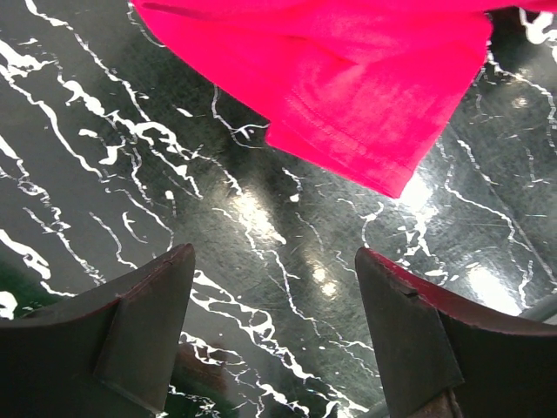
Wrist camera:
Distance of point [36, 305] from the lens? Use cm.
27.3

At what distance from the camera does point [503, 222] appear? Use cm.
25.1

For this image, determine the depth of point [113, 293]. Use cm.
8.9

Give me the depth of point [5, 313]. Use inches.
10.8

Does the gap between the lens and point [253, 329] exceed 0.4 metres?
no

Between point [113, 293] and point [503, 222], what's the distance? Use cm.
26.6

